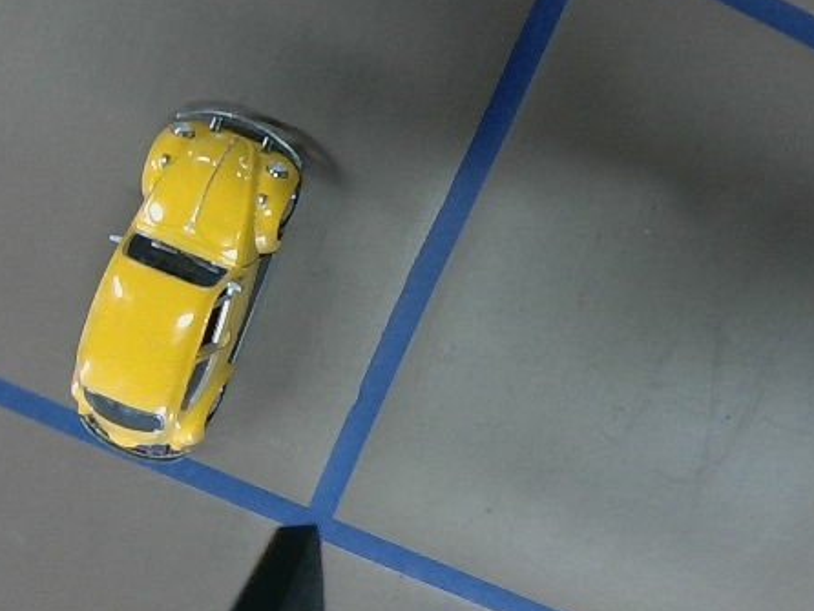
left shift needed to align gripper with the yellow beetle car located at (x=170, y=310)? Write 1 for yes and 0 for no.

1

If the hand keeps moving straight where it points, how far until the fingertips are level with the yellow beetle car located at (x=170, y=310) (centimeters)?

10.5 centimeters from the fingertips.

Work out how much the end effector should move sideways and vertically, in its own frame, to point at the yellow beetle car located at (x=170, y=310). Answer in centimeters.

Go 11.8 centimeters to the left and 2.4 centimeters up.

